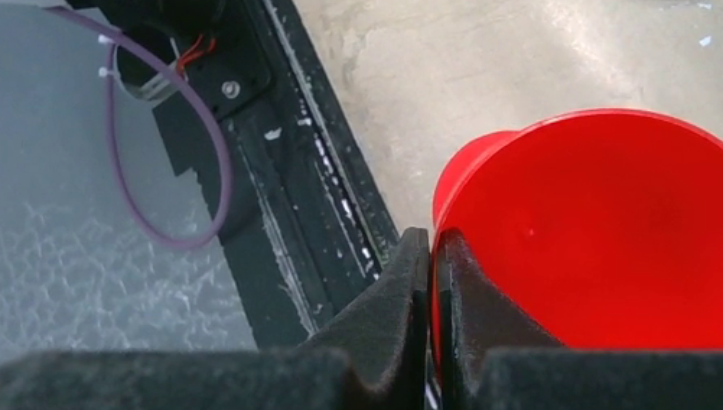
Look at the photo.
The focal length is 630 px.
The z-distance from the camera to the spot at (316, 94) is 47.3 centimeters.
Along the camera's viewing axis, the spot at (104, 289) is 55.3 centimeters out.
The spot at (606, 23) lies at roughly 37.4 centimeters from the camera.
From the viewpoint of this photo, the spot at (550, 264) is 16.1 centimeters away.
The straight-line distance between the spot at (285, 247) and the spot at (482, 132) is 16.9 centimeters.
From the lens, the spot at (285, 247) is about 47.2 centimeters away.
The spot at (482, 132) has a depth from the camera of 41.0 centimeters.
